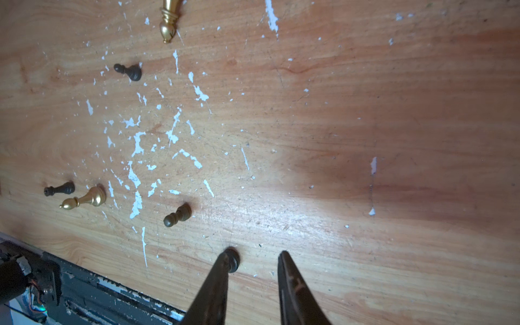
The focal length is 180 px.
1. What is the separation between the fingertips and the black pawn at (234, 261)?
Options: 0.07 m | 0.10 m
0.10 m
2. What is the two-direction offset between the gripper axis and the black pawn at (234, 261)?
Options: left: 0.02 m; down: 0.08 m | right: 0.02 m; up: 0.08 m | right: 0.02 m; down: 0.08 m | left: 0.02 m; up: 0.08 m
left: 0.02 m; down: 0.08 m
